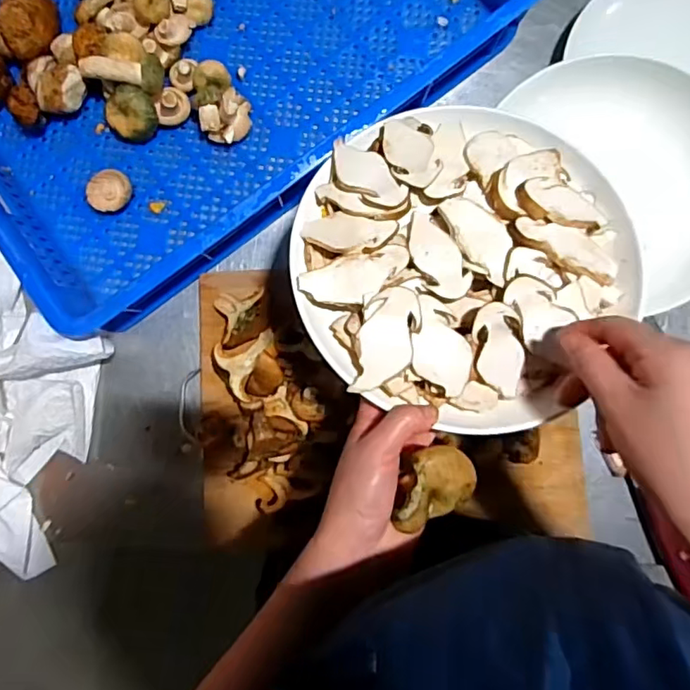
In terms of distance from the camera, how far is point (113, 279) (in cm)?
57.7

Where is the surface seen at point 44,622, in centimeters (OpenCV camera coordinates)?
(-85.7, 75.8, 161.3)

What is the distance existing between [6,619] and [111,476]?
131.9 centimetres

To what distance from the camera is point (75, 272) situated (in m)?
0.573

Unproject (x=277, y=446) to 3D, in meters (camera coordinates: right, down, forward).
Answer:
(-0.068, 0.090, 0.538)

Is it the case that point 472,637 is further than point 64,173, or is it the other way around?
point 64,173

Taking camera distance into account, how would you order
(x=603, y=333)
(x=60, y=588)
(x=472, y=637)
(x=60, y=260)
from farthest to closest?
(x=60, y=588) → (x=60, y=260) → (x=603, y=333) → (x=472, y=637)

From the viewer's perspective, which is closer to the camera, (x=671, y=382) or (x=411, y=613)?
(x=411, y=613)

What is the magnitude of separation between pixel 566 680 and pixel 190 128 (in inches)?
21.90

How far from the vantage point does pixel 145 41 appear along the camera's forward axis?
54.1cm

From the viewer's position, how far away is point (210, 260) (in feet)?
1.883

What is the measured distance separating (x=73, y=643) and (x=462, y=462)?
171.9 centimetres

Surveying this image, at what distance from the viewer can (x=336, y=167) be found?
1.365 ft

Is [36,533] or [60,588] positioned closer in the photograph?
[36,533]

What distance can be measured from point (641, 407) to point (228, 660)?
11.17 inches

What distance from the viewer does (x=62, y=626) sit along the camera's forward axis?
1641mm

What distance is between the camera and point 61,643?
1640mm

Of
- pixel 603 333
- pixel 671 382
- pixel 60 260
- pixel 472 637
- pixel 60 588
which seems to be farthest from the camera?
pixel 60 588

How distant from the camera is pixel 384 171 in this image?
1.336ft

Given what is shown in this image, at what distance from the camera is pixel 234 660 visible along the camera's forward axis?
0.369 metres

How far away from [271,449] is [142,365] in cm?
18.3

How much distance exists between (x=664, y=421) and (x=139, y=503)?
1.655 ft

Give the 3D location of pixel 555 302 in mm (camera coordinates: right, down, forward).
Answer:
(138, -34, 391)
